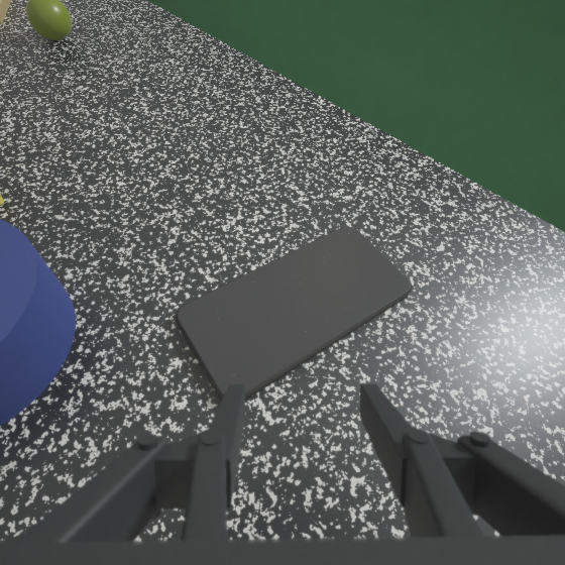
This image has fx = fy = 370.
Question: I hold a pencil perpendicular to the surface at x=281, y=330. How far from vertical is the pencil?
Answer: 0°

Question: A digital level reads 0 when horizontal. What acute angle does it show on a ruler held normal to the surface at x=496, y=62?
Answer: 0°

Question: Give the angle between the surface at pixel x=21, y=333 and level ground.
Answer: 90°

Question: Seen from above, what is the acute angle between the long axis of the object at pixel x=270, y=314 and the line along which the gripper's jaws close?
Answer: 34°

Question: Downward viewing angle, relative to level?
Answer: 54°

